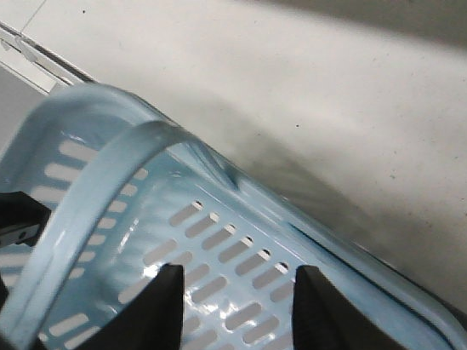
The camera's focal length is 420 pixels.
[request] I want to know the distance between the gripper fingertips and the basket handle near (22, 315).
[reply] 5.6 cm
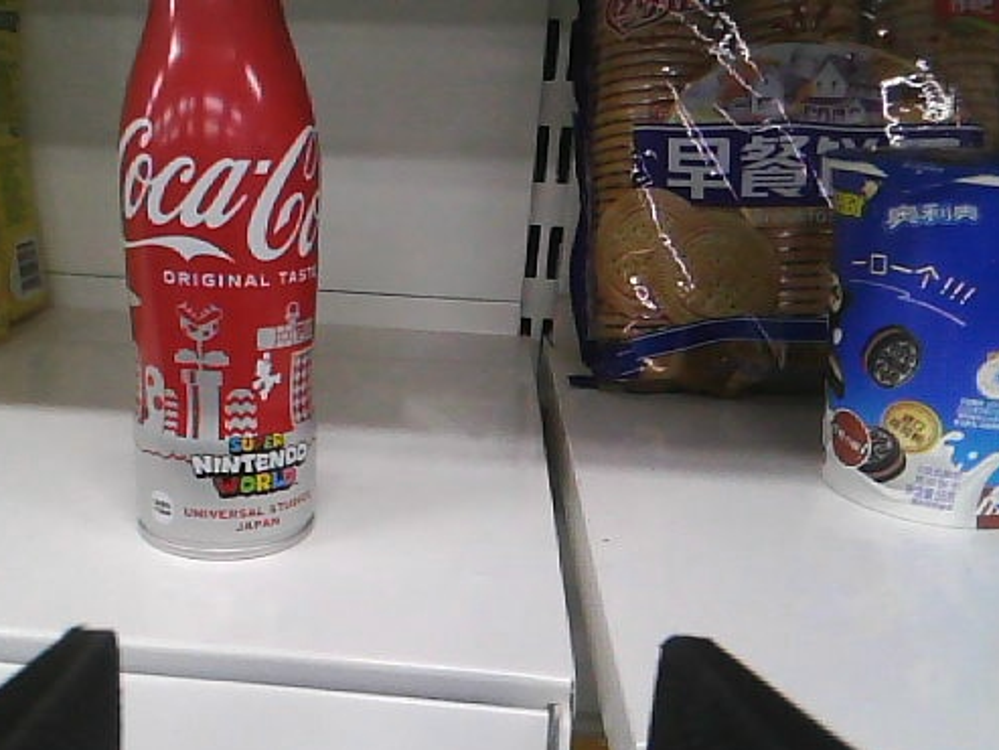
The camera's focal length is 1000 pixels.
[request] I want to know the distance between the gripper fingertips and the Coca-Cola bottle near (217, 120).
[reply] 16.7 cm
